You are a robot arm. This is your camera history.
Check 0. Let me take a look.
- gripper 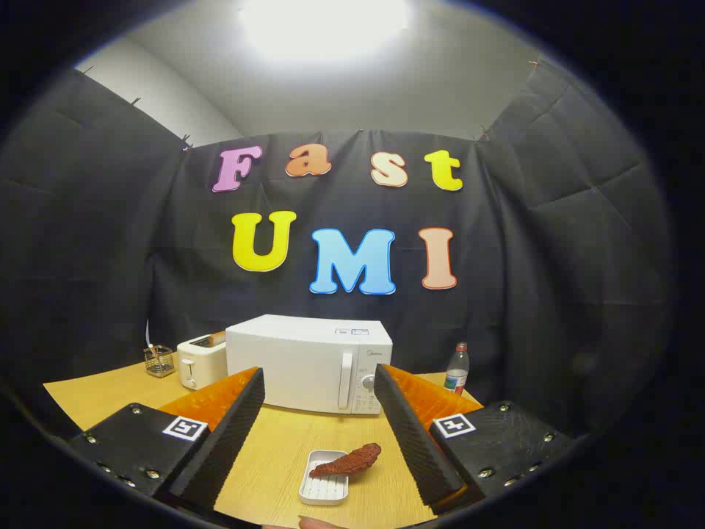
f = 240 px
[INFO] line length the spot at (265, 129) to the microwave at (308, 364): 2841 millimeters
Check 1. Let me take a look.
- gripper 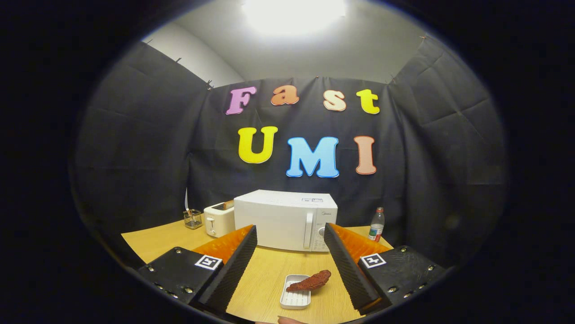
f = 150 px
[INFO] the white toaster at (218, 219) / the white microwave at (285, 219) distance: 286 millimeters
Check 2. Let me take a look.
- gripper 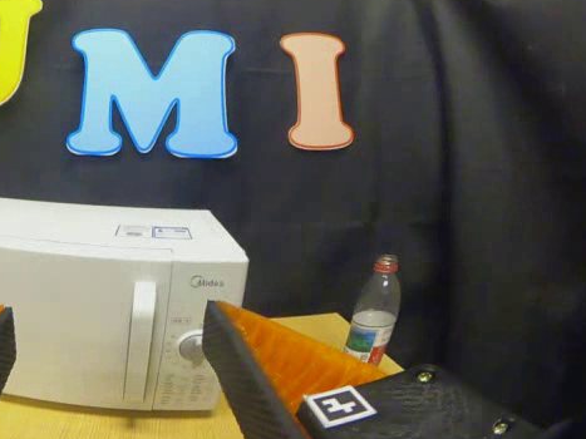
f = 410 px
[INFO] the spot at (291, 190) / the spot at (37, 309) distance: 595 millimeters
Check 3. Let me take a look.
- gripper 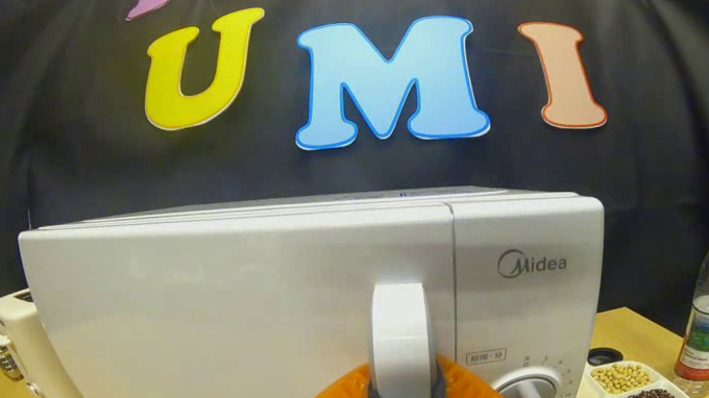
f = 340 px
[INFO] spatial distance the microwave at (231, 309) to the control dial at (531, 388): 133 millimeters
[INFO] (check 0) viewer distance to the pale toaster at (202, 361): 476 millimeters
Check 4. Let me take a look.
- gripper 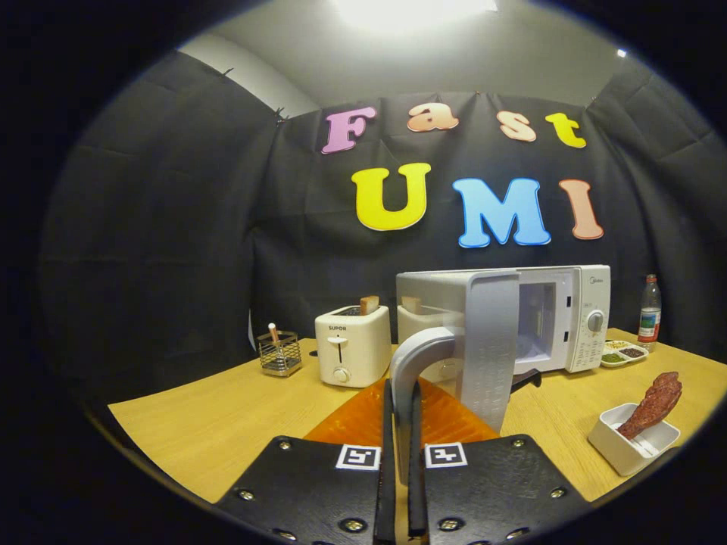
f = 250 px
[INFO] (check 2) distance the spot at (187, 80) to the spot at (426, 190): 599 millimeters
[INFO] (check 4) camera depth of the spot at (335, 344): 429 millimeters
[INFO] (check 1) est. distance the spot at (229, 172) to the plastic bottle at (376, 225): 991 millimeters
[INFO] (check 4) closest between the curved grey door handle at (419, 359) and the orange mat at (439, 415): the orange mat
